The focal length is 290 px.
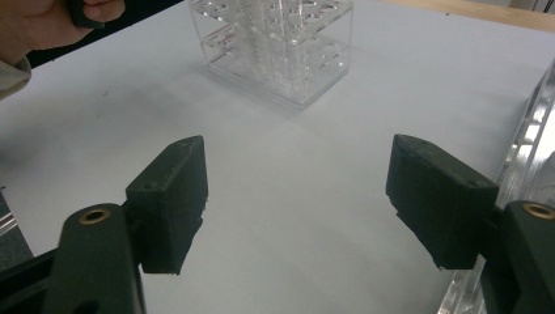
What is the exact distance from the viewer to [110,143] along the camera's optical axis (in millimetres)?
279

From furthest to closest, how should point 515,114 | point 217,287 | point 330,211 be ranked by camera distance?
point 515,114
point 330,211
point 217,287

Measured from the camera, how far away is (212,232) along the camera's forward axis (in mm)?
204

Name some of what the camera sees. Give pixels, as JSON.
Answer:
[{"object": "clear rack", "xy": [275, 45]}]

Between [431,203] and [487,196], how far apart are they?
0.046 feet

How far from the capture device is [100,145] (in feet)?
0.913

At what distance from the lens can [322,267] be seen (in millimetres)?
179

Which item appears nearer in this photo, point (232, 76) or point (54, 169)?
point (54, 169)

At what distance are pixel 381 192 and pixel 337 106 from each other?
0.103 meters

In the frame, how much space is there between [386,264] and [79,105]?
35.9 centimetres

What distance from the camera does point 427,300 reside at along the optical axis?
0.526 feet

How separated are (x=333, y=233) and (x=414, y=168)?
11.6cm

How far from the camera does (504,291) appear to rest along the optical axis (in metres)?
0.064

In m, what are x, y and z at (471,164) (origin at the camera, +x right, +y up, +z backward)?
(0.149, -0.006, -0.216)

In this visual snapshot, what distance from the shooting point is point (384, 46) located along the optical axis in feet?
1.108

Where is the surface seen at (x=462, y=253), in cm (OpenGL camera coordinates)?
(4.9, -2.6, -7.5)

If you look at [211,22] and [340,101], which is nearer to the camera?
[340,101]

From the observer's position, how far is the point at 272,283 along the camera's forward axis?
0.577ft
